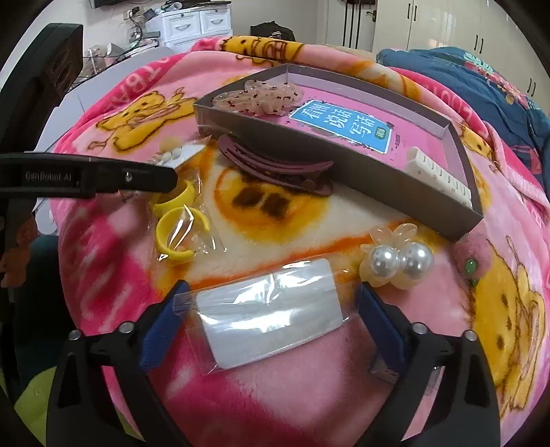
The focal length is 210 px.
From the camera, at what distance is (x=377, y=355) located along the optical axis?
9.0cm

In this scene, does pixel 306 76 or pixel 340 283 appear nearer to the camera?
pixel 340 283

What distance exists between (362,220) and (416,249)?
0.053 m

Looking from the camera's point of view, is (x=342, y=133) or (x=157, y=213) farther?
(x=342, y=133)

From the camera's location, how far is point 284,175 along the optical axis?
6.53 inches

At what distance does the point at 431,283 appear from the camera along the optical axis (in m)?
0.116

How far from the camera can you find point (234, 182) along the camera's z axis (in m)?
0.167

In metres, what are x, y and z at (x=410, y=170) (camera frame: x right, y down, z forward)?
(0.110, -0.045, 0.138)

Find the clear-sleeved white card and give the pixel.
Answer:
[272, 318]

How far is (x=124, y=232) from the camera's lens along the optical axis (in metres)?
0.137

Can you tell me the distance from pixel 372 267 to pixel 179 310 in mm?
101

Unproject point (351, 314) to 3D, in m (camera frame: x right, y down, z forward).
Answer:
(0.044, 0.050, 0.106)

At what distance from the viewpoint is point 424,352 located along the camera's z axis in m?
0.048

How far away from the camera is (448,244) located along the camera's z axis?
0.137 metres

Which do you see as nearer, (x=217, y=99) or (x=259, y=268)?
(x=259, y=268)

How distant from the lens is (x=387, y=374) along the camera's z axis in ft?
0.259

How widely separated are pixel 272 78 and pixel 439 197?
0.303 meters

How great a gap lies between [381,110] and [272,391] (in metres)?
0.371
